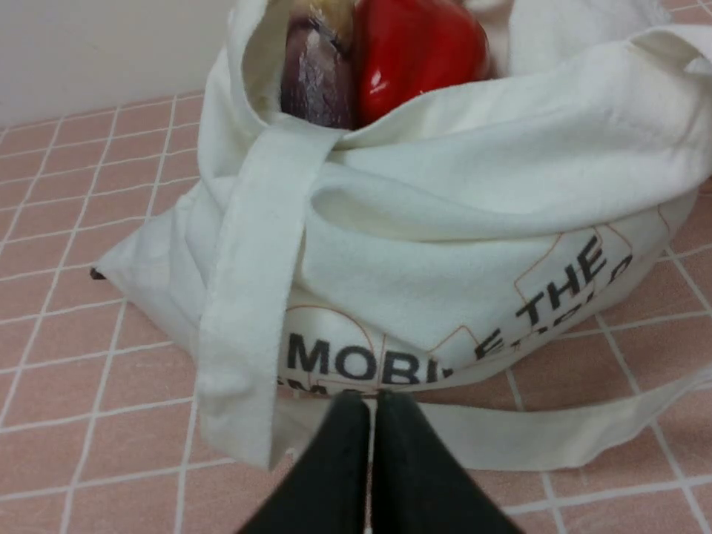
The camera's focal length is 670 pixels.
What distance separates the spot at pixel (587, 147) from the camera? Answer: It's 179 mm away.
camera to the spot at pixel (33, 409) distance pls Answer: Depth: 307 mm.
Tell me how far into the scene the spot at pixel (348, 274) sits, measured from the camera. Answer: It's 180 mm away.
So how far away from us is the spot at pixel (521, 107) in this picture? Answer: About 186 mm from the camera.
Which object lies further away from the lens, the spot at pixel (673, 481) or the spot at pixel (562, 348)? Answer: The spot at pixel (562, 348) is the farther one.
Could you estimate how far the spot at pixel (482, 239) is from the camera? Answer: About 182 mm from the camera.
I'd like to know the distance between the spot at pixel (673, 481) and the spot at pixel (521, 107). Answer: It comes to 151 mm.
